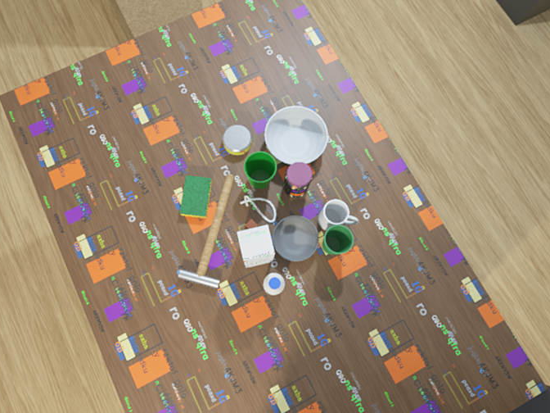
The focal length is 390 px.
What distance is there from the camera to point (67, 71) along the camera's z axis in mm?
1199

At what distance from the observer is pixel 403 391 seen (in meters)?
1.024

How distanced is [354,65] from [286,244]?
154.9cm

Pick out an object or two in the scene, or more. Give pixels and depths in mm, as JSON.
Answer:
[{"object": "bowl", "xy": [296, 135], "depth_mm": 1176}, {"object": "jar", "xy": [297, 179], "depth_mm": 1022}, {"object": "cup", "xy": [259, 169], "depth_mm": 1144}, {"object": "mug", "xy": [335, 215], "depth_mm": 1123}]

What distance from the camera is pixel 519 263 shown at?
203.6cm

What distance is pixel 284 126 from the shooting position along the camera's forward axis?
1173 mm

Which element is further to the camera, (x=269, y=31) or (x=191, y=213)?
(x=269, y=31)

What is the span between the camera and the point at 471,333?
106.6 centimetres

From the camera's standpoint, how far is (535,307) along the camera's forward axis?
1987 millimetres

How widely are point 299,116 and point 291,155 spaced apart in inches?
4.61

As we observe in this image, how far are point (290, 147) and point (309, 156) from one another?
0.066 metres

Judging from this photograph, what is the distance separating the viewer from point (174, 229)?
1.098 metres

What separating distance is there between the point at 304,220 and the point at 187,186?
34.6cm

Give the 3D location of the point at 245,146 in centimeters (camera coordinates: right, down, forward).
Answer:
(-8.7, -17.3, 112.8)

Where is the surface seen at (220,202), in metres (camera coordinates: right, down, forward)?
(-0.154, -0.010, 1.096)

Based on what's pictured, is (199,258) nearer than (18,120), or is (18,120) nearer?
(199,258)

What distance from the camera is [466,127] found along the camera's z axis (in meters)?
2.204
